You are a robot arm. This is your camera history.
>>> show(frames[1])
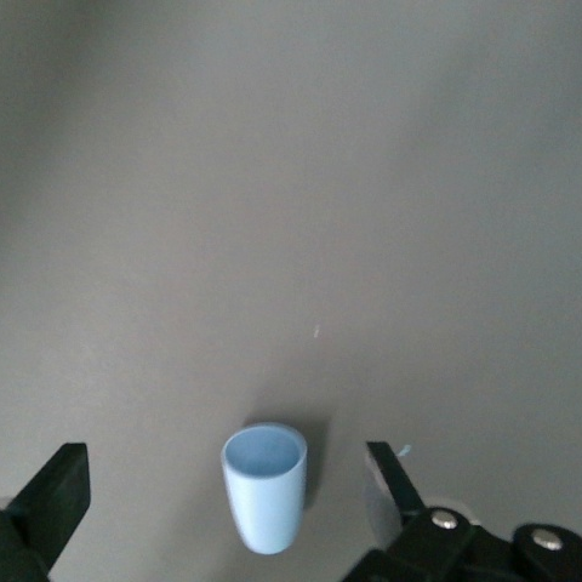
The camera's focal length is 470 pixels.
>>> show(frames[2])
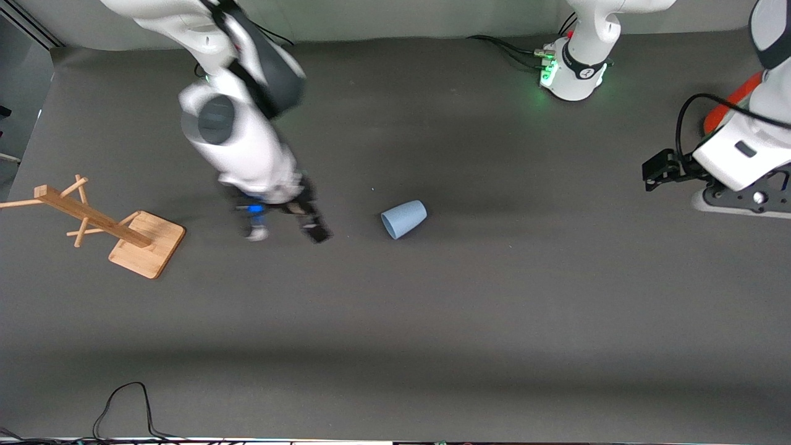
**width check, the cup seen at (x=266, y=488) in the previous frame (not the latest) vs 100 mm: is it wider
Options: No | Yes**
No

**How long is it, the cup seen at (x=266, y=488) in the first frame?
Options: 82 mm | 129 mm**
129 mm

